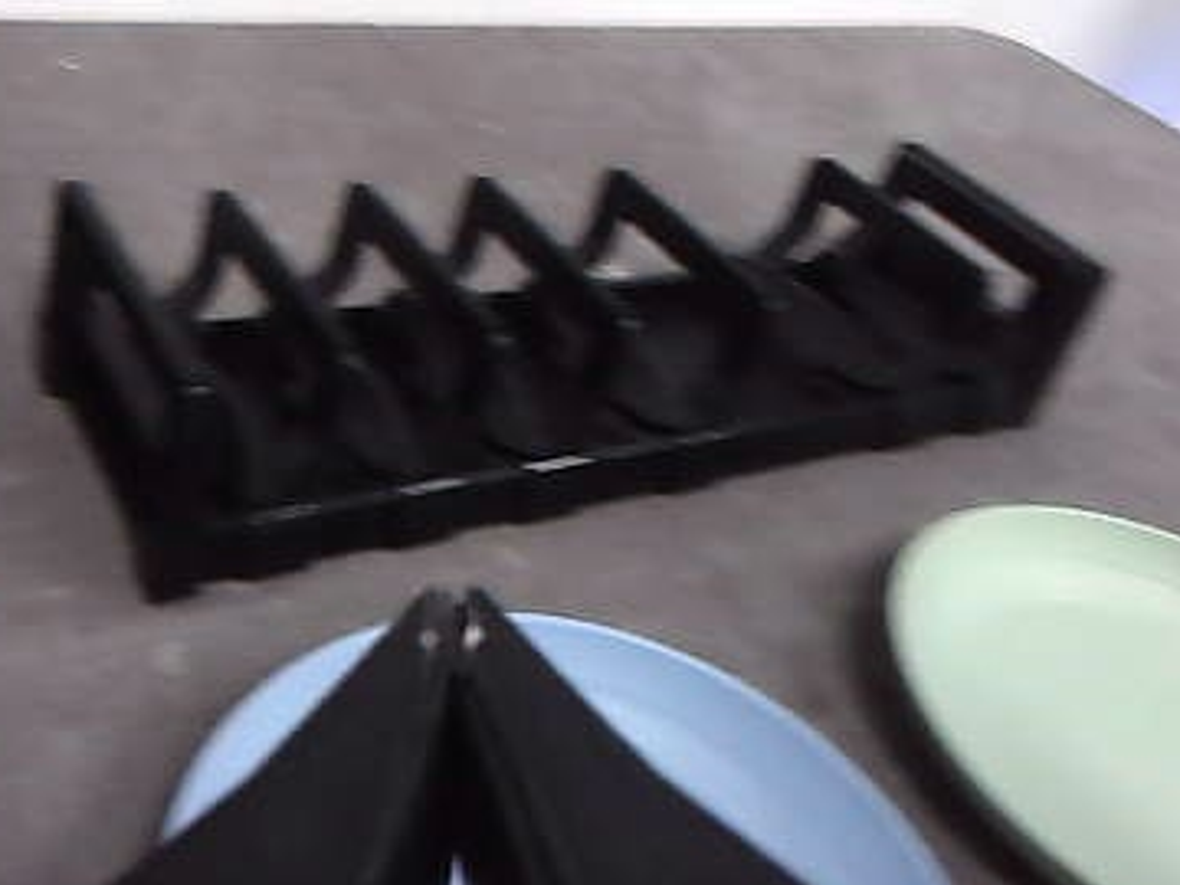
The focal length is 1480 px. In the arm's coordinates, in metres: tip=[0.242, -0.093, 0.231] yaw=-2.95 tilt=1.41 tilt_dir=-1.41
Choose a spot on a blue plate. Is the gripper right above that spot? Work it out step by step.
Blue plate: pixel (748, 771)
Spot straight below the gripper: below the picture
Gap right in the picture: about 0.129 m
Gap up in the picture: about 0.201 m
Picture right, in the arm's axes = (cos(yaw), sin(yaw)) = (cos(-2.95), sin(-2.95)) = (-0.982, -0.190)
Picture up, in the arm's axes = (-sin(yaw), cos(yaw)) = (0.190, -0.982)
Move = gap right * picture right + gap up * picture up = 0.129 * (-0.982, -0.190) + 0.201 * (0.190, -0.982) = (-0.088, -0.222) m
New position = tip + move = (0.242, -0.093) + (-0.088, -0.222) = (0.154, -0.315) m
Length of the move = sqrt((-0.088)^2 + (-0.222)^2) = 0.239 m
Lined up (within 0.02 m)? 0.239 >= 0.02, so no
